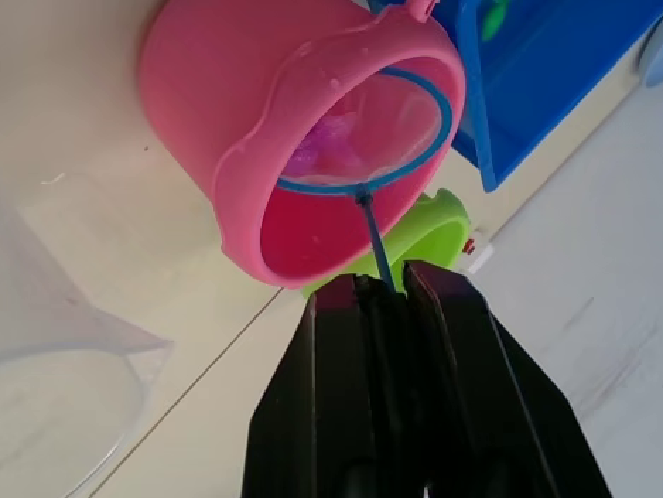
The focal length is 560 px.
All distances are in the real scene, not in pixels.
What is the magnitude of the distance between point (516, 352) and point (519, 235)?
0.73 m

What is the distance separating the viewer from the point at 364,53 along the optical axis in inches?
6.29

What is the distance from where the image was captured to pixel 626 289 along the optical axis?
704 mm

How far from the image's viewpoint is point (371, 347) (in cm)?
7.1

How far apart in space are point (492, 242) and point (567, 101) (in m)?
0.46

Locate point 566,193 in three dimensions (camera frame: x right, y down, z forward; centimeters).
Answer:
(32.3, -7.6, 75.3)

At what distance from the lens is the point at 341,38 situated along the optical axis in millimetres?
164

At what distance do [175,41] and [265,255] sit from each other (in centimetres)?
8.2

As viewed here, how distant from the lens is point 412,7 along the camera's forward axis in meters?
0.17

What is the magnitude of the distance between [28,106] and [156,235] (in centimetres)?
9.6

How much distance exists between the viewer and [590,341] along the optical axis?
704mm

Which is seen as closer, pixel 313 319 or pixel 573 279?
pixel 313 319

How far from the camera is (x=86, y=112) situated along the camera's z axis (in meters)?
0.22

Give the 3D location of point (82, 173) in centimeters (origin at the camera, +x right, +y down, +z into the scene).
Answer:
(-10.4, -3.1, 23.3)

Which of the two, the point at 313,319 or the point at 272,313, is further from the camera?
the point at 272,313

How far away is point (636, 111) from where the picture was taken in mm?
740

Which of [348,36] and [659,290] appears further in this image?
[659,290]
